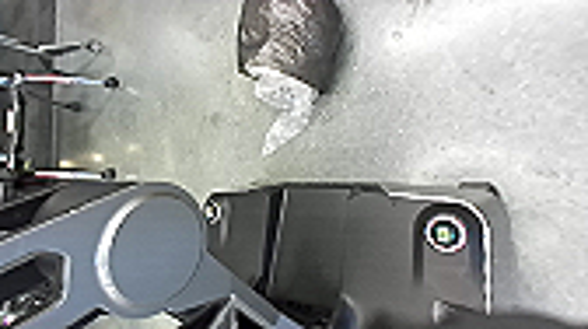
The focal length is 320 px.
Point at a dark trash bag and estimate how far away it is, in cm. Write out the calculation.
Pixel: (292, 33)
Edge pixels: (239, 45), (337, 45)
Apparent size = 337 - 239 = 98 px
Real size ≈ 26.6 cm
Distance = focal length * real size / apparent size = 320 * 26.6 / 98 = 86.9 cm
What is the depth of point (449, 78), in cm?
75.8
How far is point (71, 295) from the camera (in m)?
0.264
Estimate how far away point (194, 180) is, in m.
1.269
